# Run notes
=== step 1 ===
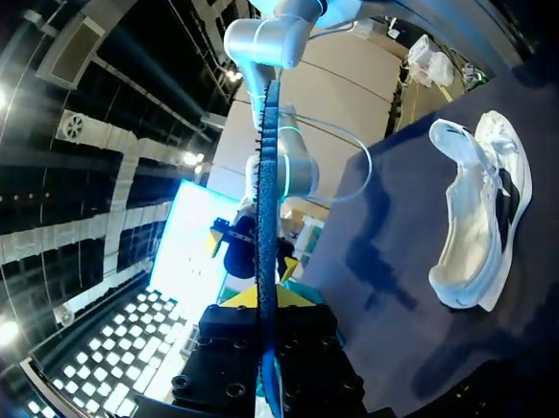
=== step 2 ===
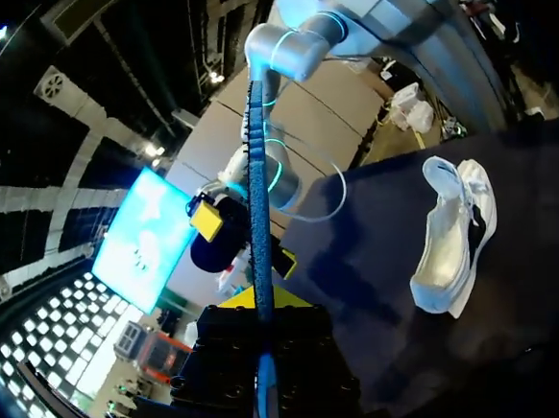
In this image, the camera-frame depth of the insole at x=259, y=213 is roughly 7.9 centimetres.
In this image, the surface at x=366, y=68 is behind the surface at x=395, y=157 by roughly 155.9 centimetres.
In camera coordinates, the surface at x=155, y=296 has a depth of 126.8 centimetres.
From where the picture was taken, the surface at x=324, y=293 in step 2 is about 52.0 centimetres away.
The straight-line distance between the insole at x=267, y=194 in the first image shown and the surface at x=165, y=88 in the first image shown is 581.8 centimetres.
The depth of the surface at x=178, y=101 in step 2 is 506.6 centimetres.
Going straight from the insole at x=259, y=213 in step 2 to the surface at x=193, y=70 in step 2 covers 666.5 centimetres.
